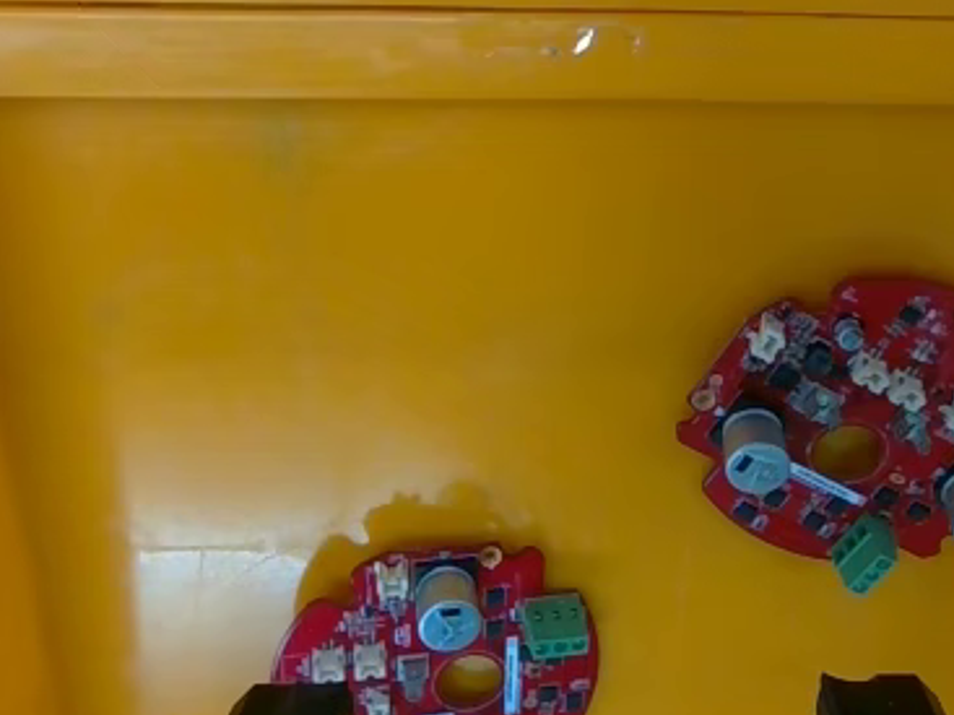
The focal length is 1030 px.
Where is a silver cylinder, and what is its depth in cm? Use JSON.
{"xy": [448, 609], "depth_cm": 26.2}
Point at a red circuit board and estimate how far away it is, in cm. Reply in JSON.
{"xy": [812, 386], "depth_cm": 25.9}
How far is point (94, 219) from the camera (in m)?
0.245
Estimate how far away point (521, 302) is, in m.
0.258
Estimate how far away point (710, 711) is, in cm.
30.7
